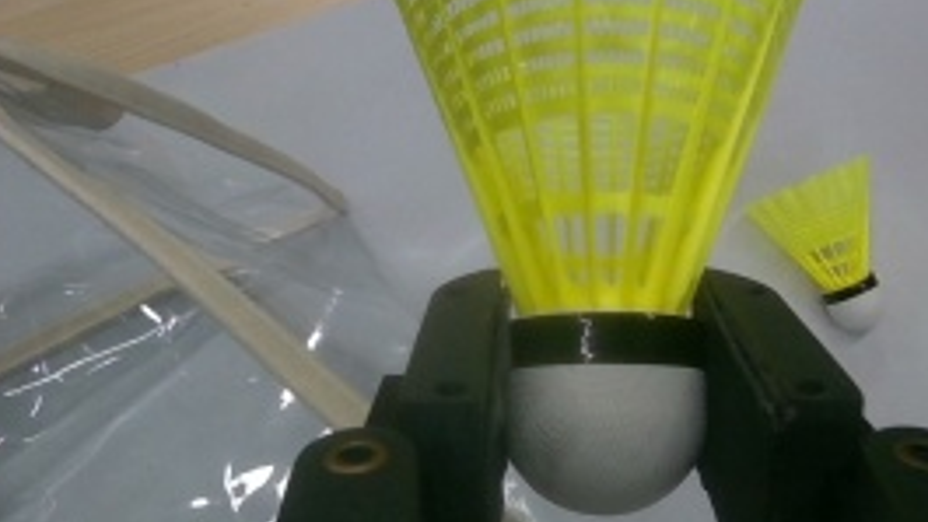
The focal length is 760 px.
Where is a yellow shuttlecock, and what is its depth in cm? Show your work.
Pixel: (810, 215)
Edges: (806, 182), (869, 323)
Apparent span = √((869 - 806)² + (323 - 182)²) = 154 px
Physical span ≈ 7.7 cm
Depth = focal length × physical span / apparent span = 760 × 7.7 / 154 = 38.0 cm
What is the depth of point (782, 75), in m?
0.445
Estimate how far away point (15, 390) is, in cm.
32.0
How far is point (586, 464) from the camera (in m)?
0.089
